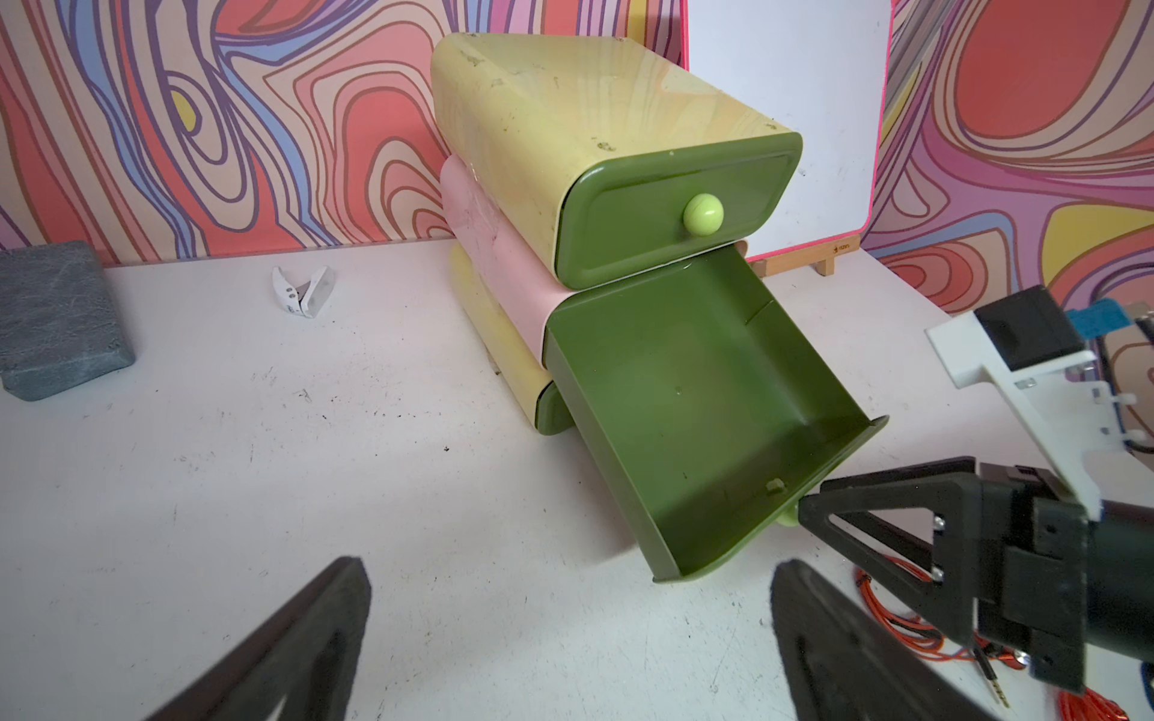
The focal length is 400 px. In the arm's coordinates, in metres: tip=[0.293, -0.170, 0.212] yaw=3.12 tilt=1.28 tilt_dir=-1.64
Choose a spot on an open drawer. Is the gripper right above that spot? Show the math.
Open drawer: pixel (686, 405)
Where the gripper would land: (531, 711)
Error right in the image: about 0.103 m
Error up in the image: about 0.167 m
Image right, in the arm's axes = (cos(yaw), sin(yaw)) = (cos(3.12), sin(3.12)) = (-1.000, 0.022)
Image up, in the arm's axes = (-sin(yaw), cos(yaw)) = (-0.022, -1.000)
Move = error right * image right + error up * image up = 0.103 * (-1.000, 0.022) + 0.167 * (-0.022, -1.000) = (-0.107, -0.165) m
Target = tip + move = (0.293, -0.170) + (-0.107, -0.165) = (0.186, -0.335) m
Distance to move = sqrt((-0.107)^2 + (-0.165)^2) = 0.197 m
Lined up (within 0.02 m)? 0.197 >= 0.02, so no
